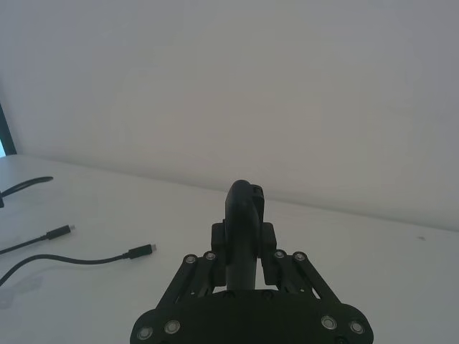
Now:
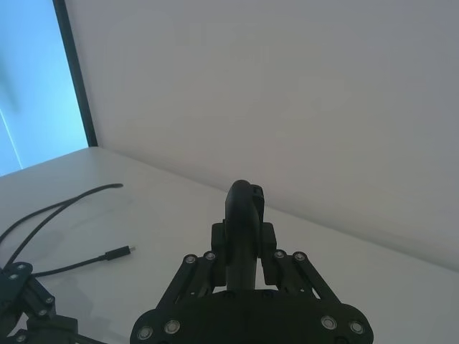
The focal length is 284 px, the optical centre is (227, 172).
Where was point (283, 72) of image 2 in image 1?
[191, 79]
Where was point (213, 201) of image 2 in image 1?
[141, 187]
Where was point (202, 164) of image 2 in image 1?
[129, 160]
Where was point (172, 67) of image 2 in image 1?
[96, 75]
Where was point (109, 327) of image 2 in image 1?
[59, 285]
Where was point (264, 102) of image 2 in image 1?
[178, 103]
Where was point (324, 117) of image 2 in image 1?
[224, 112]
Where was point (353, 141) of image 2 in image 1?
[246, 130]
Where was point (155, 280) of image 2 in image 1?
[96, 248]
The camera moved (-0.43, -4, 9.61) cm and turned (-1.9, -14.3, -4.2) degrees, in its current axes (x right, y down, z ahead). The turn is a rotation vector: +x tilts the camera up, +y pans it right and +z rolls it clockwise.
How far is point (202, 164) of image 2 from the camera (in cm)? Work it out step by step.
Same point in image 1: (129, 160)
Lens distortion: small
Without the rotation = (129, 160) rotated by (1.9, 14.3, 4.2) degrees = (205, 147)
Shift in y = 147 - 164 = -17 px
Pixels from centre = 147 - 172 = -25 px
Depth = (focal length × move down - pixels from centre × move ahead) / shift = (284 × (-4) - (-25) × 9.61) / (-17) = (-1136 - (-240.25)) / (-17) = -895.75 / (-17) = 52.7 cm
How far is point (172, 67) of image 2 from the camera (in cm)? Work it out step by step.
Same point in image 1: (96, 75)
Lens distortion: small
Without the rotation = (96, 75) rotated by (1.9, 14.3, 4.2) degrees = (181, 66)
Shift in x = 181 - 172 = 9 px, too small to triangulate
Depth by eye ≈ 48.1 cm
